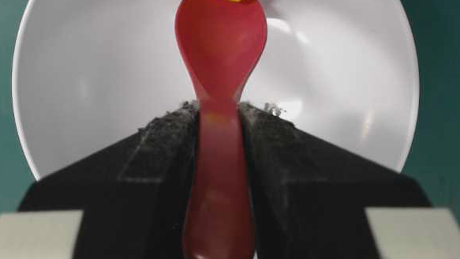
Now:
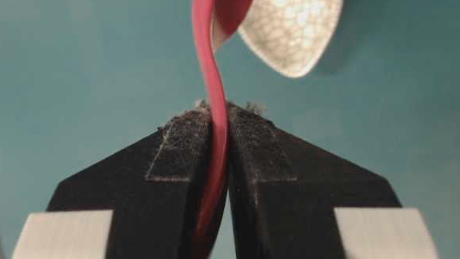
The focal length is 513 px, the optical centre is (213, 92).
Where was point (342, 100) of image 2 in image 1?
out of view
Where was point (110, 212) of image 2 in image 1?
on the gripper
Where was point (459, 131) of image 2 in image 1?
out of view
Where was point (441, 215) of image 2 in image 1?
out of view
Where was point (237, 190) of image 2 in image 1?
on the gripper
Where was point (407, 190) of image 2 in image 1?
out of view
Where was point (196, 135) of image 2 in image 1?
on the gripper
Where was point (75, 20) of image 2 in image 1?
out of view
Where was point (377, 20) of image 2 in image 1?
out of view
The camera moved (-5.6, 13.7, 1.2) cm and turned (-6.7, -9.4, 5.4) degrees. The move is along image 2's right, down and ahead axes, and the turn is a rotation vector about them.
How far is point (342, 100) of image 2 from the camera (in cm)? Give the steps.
Match in image 1: out of view, so can't triangulate
Estimated depth ≈ 30.1 cm
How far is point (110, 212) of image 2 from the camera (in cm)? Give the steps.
Match in image 1: it moves with the camera, so can't triangulate
Estimated depth ≈ 7.9 cm
